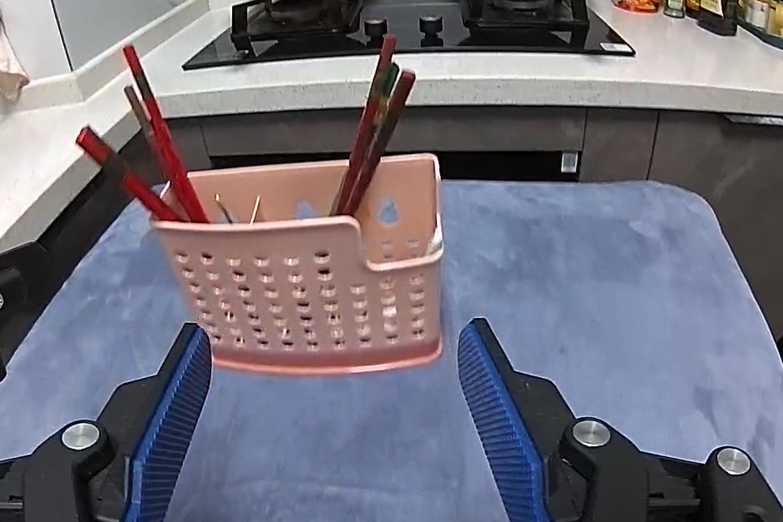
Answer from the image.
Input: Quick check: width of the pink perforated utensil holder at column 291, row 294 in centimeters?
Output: 18 cm.
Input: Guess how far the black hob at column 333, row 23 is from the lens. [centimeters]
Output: 92 cm.
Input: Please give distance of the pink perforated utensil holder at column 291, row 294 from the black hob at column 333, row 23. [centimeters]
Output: 71 cm.
